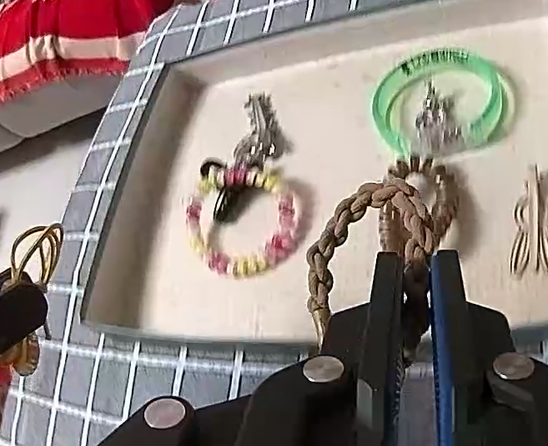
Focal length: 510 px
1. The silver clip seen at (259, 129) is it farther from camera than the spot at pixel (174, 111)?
no
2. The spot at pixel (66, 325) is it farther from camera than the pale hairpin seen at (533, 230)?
yes
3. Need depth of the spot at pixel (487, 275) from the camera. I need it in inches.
Approximately 8.9 inches.
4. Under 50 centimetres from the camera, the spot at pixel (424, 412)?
yes
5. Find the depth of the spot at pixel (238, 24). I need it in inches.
Roughly 17.1 inches from the viewpoint.
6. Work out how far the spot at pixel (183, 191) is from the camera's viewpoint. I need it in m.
It's about 0.354 metres away.
